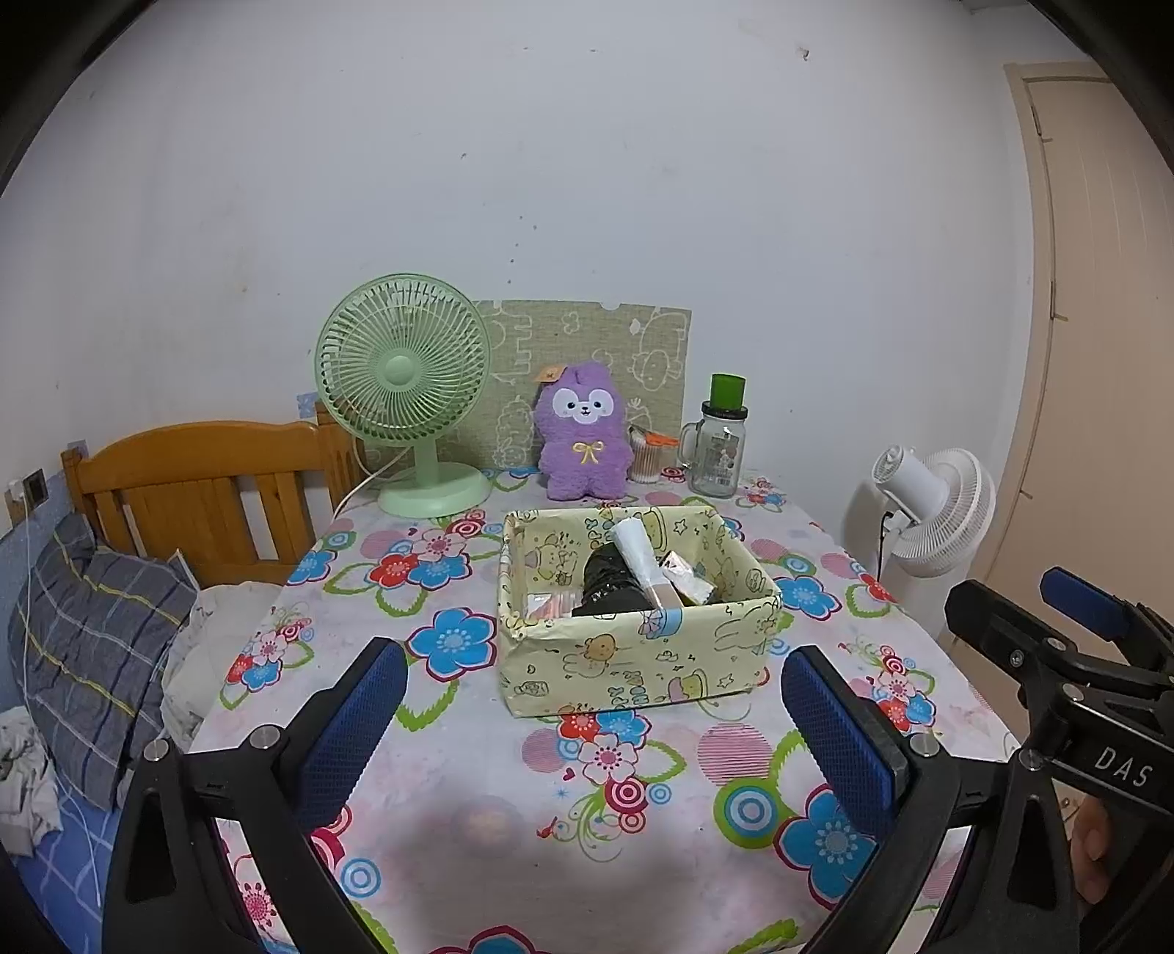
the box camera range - 28.6 centimetres
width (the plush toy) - 12.4 centimetres
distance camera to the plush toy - 63.9 centimetres
